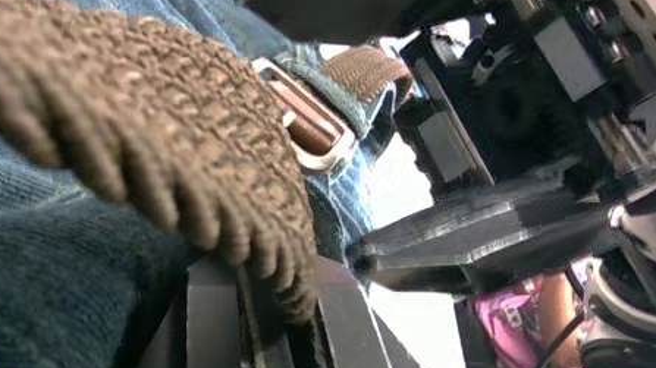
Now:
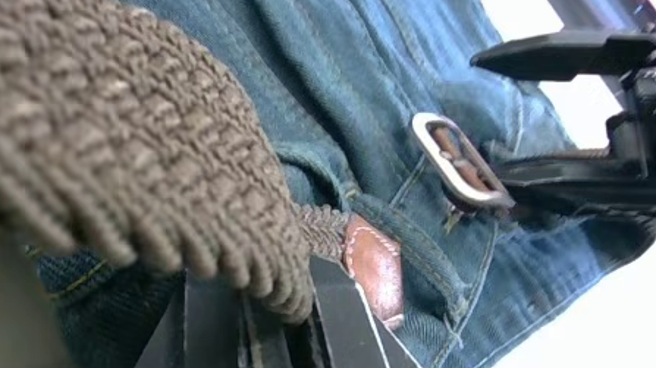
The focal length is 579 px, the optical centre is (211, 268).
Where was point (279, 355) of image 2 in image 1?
on the gripper
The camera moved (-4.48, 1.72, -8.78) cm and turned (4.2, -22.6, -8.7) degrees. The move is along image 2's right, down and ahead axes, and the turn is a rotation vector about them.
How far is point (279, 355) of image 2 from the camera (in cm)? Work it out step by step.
Match in image 1: it moves with the camera, so can't triangulate
Depth: about 6.7 cm
